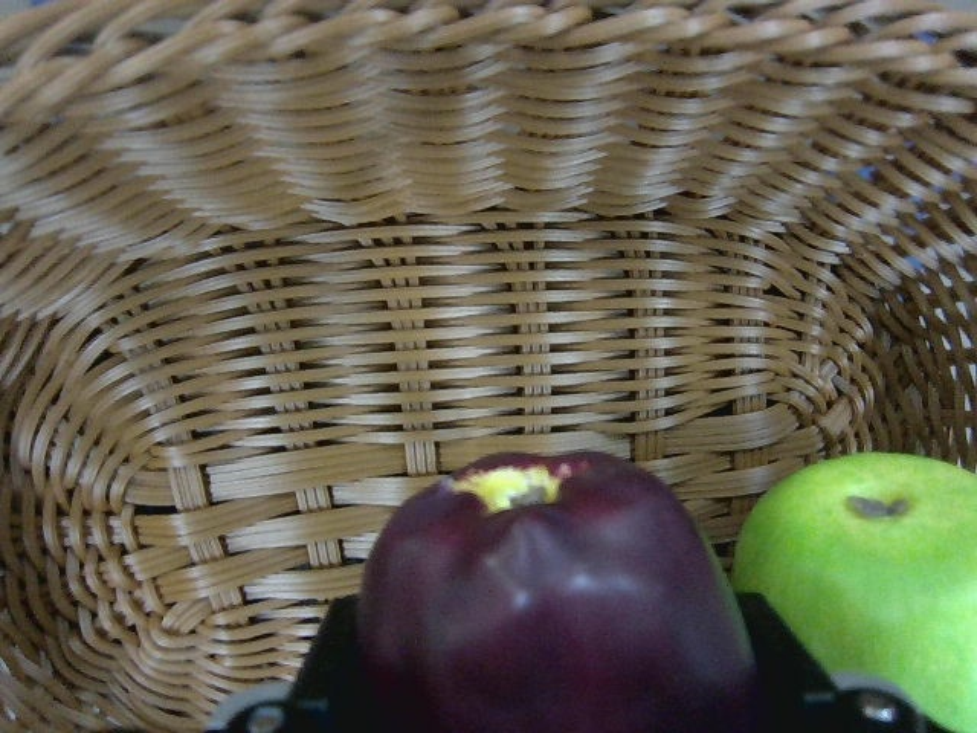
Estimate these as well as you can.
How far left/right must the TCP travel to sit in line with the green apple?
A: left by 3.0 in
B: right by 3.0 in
B
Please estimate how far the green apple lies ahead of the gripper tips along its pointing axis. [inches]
0.5 in.
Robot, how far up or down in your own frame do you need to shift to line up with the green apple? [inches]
Up by 0.5 in.
